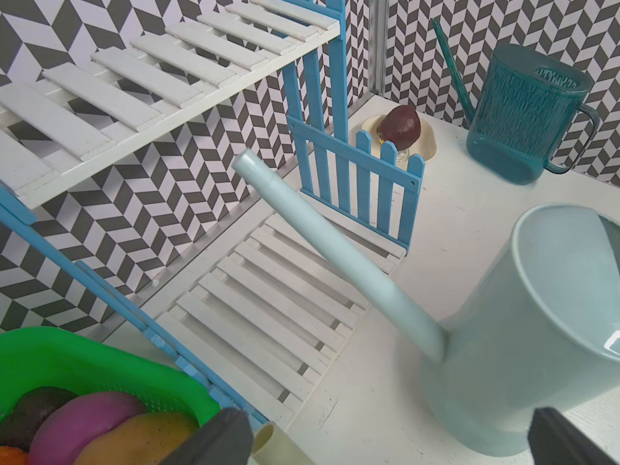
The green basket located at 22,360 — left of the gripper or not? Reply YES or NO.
YES

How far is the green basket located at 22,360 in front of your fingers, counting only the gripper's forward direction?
0.141 meters

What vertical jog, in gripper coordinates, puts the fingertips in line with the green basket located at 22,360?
down: 0.146 meters

